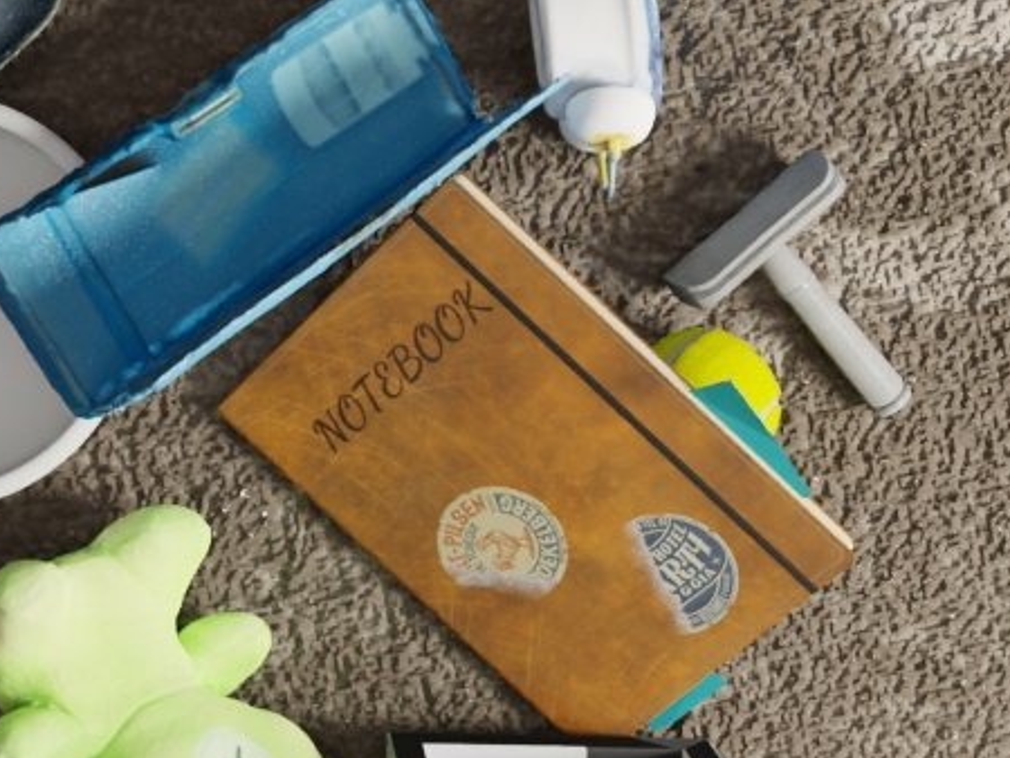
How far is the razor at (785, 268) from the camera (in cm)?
92.1
